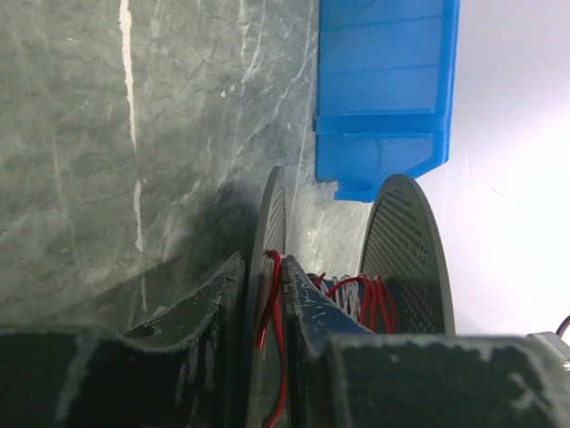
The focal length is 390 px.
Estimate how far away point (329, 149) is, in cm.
35.3
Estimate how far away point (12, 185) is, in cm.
11.7
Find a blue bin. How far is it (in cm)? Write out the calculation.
Position in the image: (387, 39)
Opposite edges: (318, 97), (451, 102)
Span in the image = sqrt((451 - 318)^2 + (102 - 97)^2) = 133 px
Physical span ≈ 11.3 cm
Distance = focal length * physical span / span in the image = 390 * 11.3 / 133 = 33.1 cm
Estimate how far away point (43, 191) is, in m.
0.126
